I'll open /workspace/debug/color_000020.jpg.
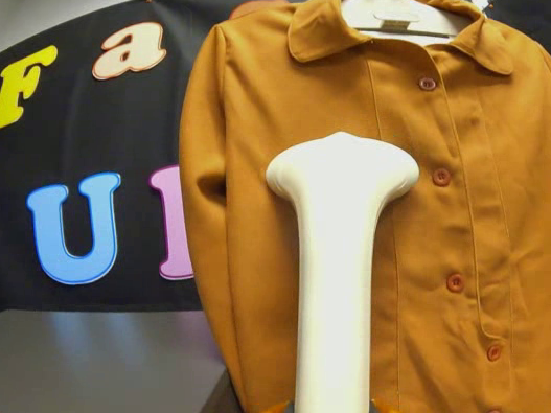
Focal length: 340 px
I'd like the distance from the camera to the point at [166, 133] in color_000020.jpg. The depth of the point at [166, 133] in color_000020.jpg is 33.8 in.
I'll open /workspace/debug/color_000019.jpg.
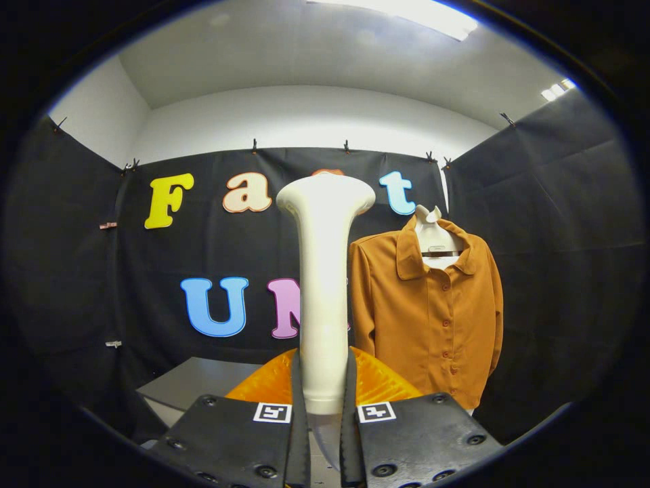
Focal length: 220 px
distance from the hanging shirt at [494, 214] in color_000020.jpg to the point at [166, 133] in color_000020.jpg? A string stretched from the hanging shirt at [494, 214] in color_000020.jpg to the point at [166, 133] in color_000020.jpg would measure 31.7 in.
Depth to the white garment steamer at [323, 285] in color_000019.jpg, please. Seen from the camera, the white garment steamer at [323, 285] in color_000019.jpg lies at a depth of 5.2 in.
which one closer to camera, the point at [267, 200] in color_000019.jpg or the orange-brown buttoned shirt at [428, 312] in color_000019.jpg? Depth-wise, of the point at [267, 200] in color_000019.jpg and the orange-brown buttoned shirt at [428, 312] in color_000019.jpg, the nearer is the orange-brown buttoned shirt at [428, 312] in color_000019.jpg.
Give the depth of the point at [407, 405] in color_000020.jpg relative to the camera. Measured from the camera, the point at [407, 405] in color_000020.jpg is 9.1 in away.
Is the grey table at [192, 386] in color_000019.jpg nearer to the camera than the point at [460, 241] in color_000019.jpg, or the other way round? The point at [460, 241] in color_000019.jpg and the grey table at [192, 386] in color_000019.jpg differ in depth, and the closer of them is the grey table at [192, 386] in color_000019.jpg.
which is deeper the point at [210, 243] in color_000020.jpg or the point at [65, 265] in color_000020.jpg Comparing the point at [65, 265] in color_000020.jpg and the point at [210, 243] in color_000020.jpg, the more distant object is the point at [65, 265] in color_000020.jpg.
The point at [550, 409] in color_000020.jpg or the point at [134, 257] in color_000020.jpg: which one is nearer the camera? The nearer to the camera, of the point at [550, 409] in color_000020.jpg and the point at [134, 257] in color_000020.jpg, is the point at [550, 409] in color_000020.jpg.
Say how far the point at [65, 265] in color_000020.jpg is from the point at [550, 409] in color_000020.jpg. Between the point at [65, 265] in color_000020.jpg and the point at [550, 409] in color_000020.jpg, the distance is 42.2 in.
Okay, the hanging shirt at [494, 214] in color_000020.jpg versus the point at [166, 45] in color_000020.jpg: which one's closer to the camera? Between the hanging shirt at [494, 214] in color_000020.jpg and the point at [166, 45] in color_000020.jpg, the lens is nearest to the hanging shirt at [494, 214] in color_000020.jpg.
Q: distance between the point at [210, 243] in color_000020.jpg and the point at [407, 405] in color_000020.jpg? The distance separating the point at [210, 243] in color_000020.jpg and the point at [407, 405] in color_000020.jpg is roughly 9.2 in.
